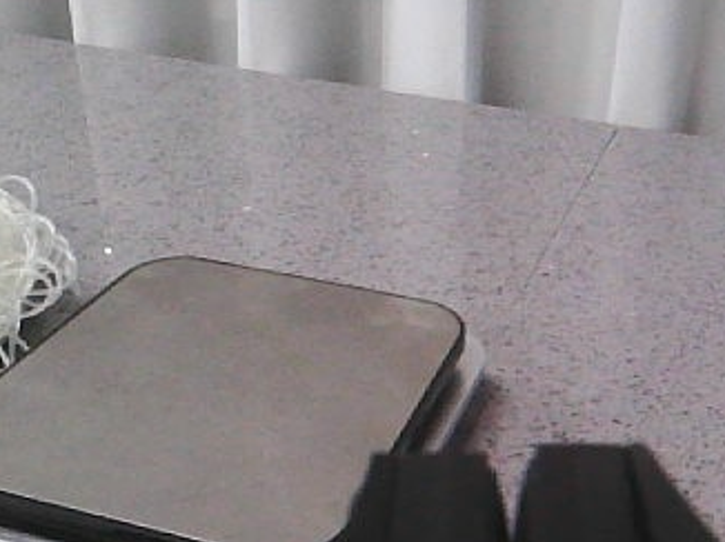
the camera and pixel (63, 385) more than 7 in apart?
yep
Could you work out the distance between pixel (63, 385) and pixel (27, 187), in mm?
248 mm
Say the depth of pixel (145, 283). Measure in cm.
42.8 cm
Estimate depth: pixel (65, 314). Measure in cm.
47.9 cm
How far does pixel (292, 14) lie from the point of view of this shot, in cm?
74.8 cm
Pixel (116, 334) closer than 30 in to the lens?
yep
